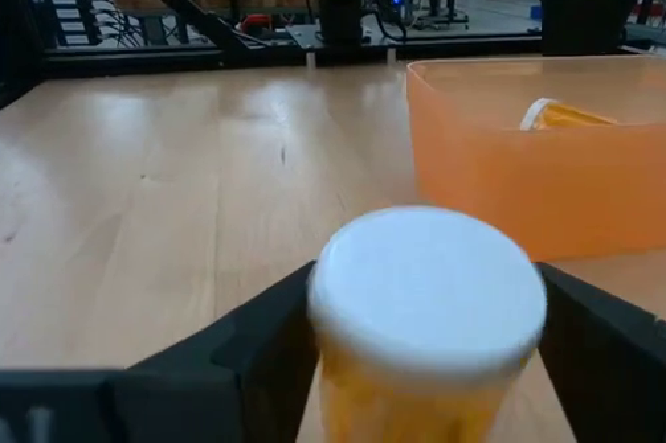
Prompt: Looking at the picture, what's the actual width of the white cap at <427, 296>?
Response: I'd estimate 1.7 inches.

